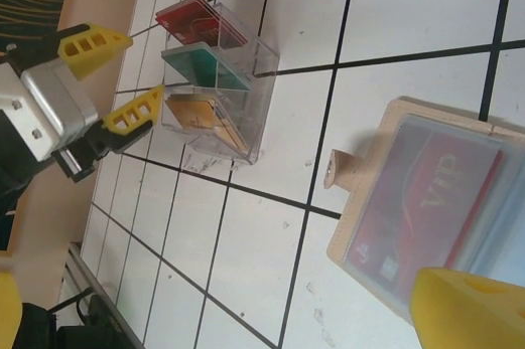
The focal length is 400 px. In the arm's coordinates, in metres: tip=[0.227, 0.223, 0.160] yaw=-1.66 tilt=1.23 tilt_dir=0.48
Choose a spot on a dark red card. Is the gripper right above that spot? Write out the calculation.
Dark red card: pixel (437, 175)
Spot straight below the gripper: (513, 308)
Error right in the image ≈ -0.010 m
Error up in the image ≈ 0.061 m
Image right, in the arm's axes = (cos(yaw), sin(yaw)) = (cos(-1.66), sin(-1.66)) = (-0.089, -0.996)
Image up, in the arm's axes = (-sin(yaw), cos(yaw)) = (0.996, -0.089)
Move = error right × image right + error up × image up = -0.010 × (-0.089, -0.996) + 0.061 × (0.996, -0.089) = (0.062, 0.005) m
Goal = tip + move = (0.227, 0.223) + (0.062, 0.005) = (0.289, 0.228) m
Distance to move = √(0.062² + 0.005²) = 0.062 m
Lined up (within 0.02 m)? 0.062 ≥ 0.02, so no
